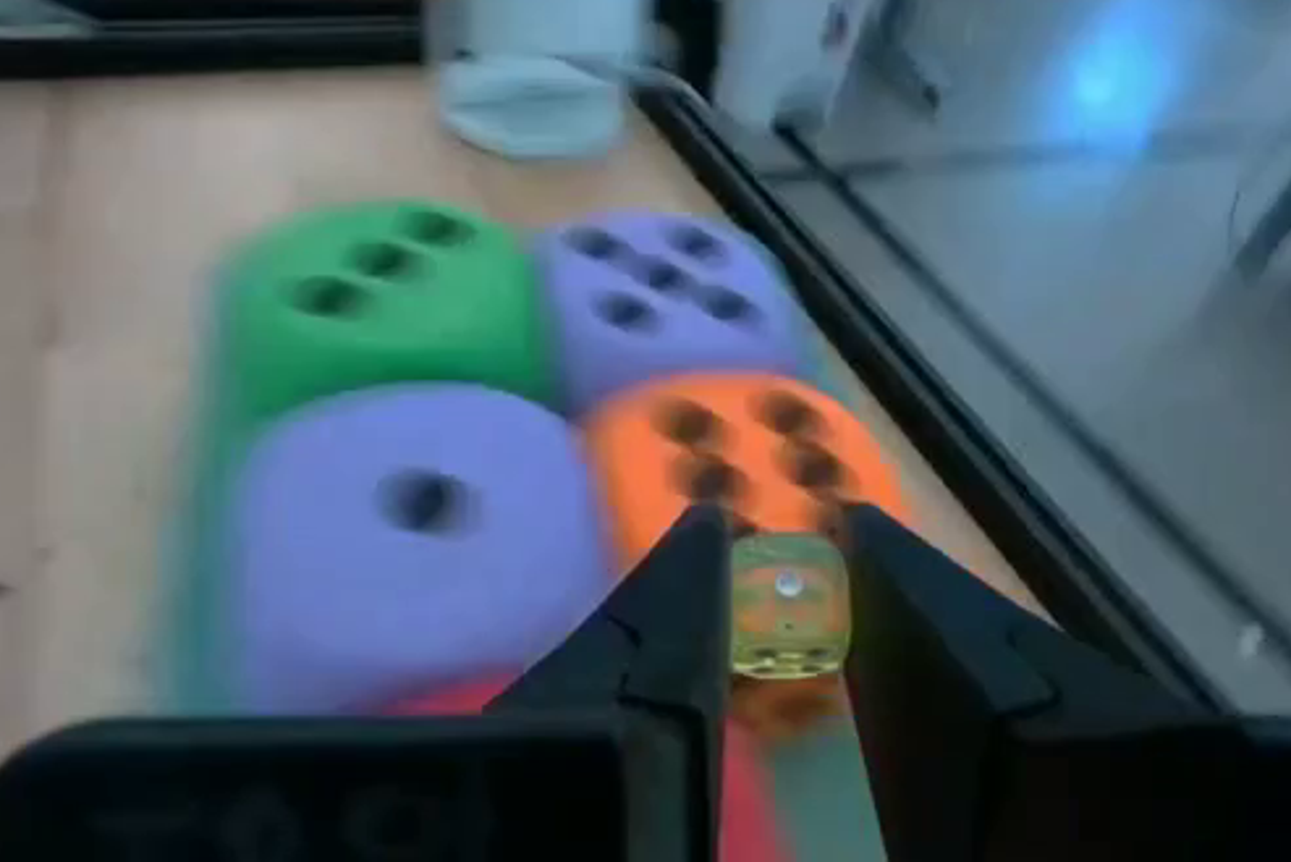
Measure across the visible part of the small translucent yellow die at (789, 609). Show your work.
Actual size: about 1.7 cm
Endpoints: (789, 533), (789, 679)
Size in the image = 679 - 533 = 146 px
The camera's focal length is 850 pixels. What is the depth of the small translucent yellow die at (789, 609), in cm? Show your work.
Depth = focal length * actual size / size in the image = 850 * 1.7 / 146 = 9.9 cm
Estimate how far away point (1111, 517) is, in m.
1.513
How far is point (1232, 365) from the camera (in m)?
1.931
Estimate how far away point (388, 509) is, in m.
0.182
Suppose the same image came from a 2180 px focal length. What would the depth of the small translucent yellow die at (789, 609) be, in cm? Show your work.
Depth = focal length * actual size / size in the image = 2180 * 1.7 / 146 = 25.4 cm
